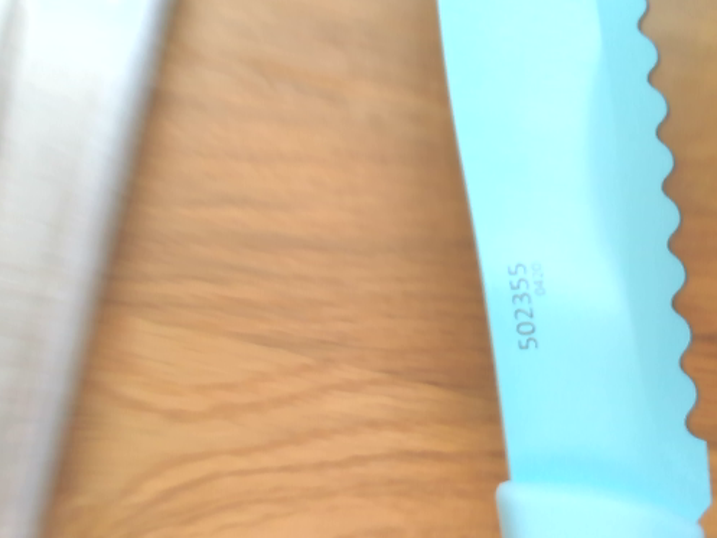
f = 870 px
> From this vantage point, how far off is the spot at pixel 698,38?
Approx. 19.7 cm.
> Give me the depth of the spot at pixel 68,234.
Approx. 18.9 cm.
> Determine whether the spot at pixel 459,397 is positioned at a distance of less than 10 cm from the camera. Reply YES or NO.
NO.
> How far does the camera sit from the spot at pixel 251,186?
Approx. 19.7 cm.
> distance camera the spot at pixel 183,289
Approx. 19.7 cm.
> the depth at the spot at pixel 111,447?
Approx. 19.6 cm.
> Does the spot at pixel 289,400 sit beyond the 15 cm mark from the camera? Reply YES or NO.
YES.
